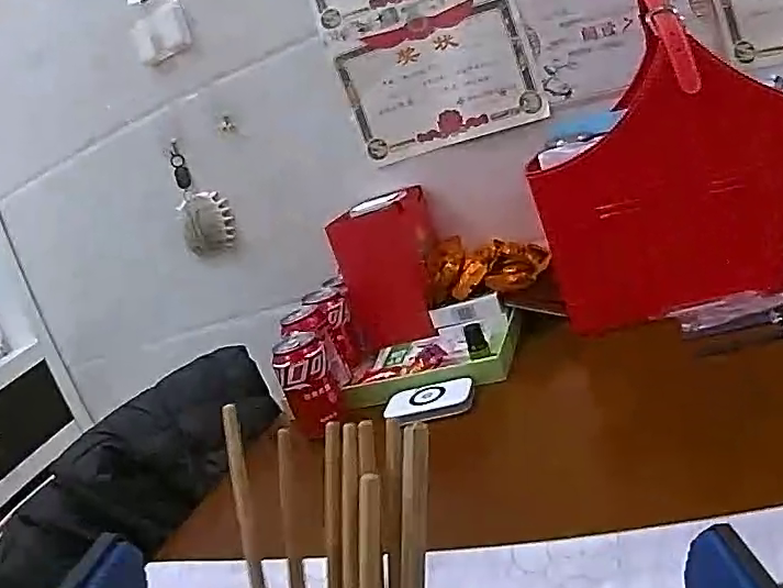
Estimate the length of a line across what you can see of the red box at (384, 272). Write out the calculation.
True span ≈ 11.6 cm
Edges: (345, 284), (428, 259)
Apparent span = √((428 - 345)² + (284 - 259)²) = 87 px
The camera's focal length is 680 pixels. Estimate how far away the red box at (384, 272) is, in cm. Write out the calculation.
Depth = focal length × true span / apparent span = 680 × 11.6 / 87 = 90.7 cm
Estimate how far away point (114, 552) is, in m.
0.102
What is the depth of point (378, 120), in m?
0.953
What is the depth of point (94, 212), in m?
1.153
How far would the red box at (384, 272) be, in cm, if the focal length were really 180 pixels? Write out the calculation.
Depth = focal length × true span / apparent span = 180 × 11.6 / 87 = 24.0 cm
